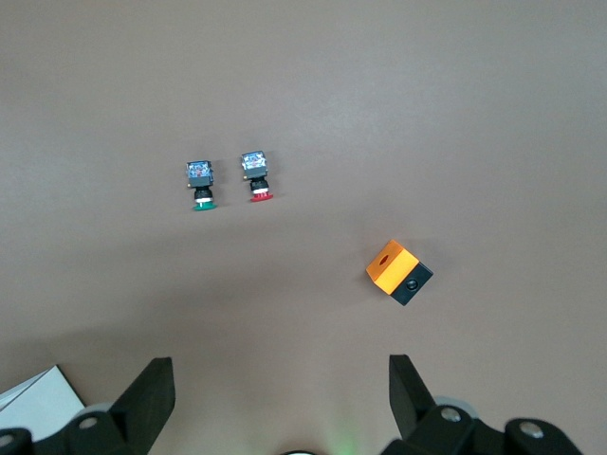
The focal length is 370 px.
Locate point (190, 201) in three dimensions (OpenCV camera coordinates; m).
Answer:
(-0.196, -0.047, 0.621)

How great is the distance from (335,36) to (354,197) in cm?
25.9

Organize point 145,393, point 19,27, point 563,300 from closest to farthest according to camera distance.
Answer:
point 145,393
point 19,27
point 563,300

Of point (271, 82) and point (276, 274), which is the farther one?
point (276, 274)

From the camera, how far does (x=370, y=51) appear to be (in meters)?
0.582

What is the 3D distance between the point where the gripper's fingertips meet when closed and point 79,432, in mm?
82

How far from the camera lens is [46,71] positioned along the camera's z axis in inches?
22.67

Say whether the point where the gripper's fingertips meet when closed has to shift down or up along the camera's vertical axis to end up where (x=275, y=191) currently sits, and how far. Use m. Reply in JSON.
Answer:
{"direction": "up", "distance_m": 0.124}

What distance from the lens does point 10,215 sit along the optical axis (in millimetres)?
617

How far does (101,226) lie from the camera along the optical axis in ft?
2.051

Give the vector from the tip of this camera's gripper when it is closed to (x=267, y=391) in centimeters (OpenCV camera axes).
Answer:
(-6.1, 24.7, 52.8)

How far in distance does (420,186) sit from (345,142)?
0.487 ft

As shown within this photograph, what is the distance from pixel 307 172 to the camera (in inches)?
24.30

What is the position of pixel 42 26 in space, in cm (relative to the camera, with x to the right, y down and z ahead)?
(-40.7, -31.4, 56.3)

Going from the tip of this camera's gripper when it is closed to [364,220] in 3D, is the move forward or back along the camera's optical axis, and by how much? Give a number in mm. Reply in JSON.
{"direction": "forward", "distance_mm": 471}

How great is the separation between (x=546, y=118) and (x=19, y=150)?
876 millimetres

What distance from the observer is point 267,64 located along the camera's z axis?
58.3 cm

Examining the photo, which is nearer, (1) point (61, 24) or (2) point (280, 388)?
(1) point (61, 24)

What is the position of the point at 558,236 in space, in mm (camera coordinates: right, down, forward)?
(450, 13, 648)

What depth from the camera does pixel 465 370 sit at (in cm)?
69.5

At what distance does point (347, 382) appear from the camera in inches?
27.29

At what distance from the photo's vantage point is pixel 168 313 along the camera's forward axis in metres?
0.657

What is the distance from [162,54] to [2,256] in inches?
17.50

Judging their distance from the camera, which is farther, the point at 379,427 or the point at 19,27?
the point at 379,427

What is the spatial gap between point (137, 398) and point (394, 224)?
1.843ft

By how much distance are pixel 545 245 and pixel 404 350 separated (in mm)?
316

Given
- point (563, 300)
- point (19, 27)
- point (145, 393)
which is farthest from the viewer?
point (563, 300)
